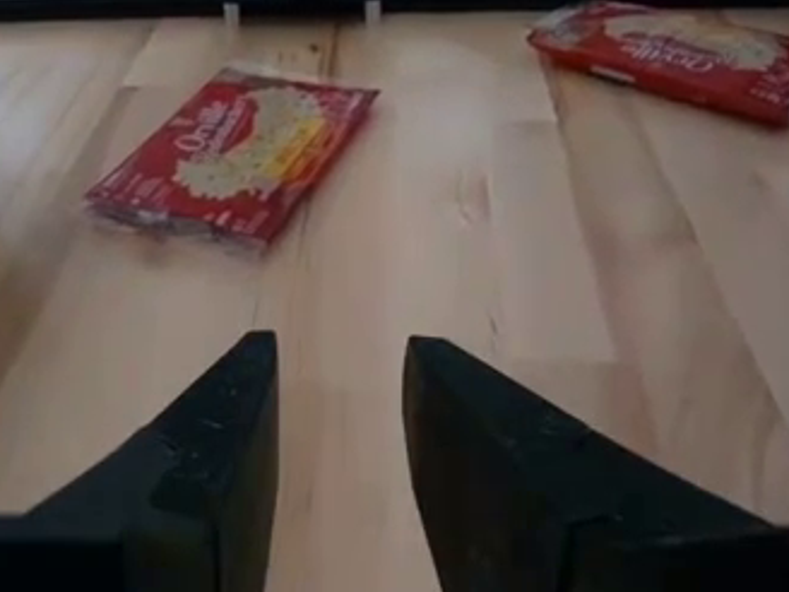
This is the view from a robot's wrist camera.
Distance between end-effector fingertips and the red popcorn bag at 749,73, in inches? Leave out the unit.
17.2

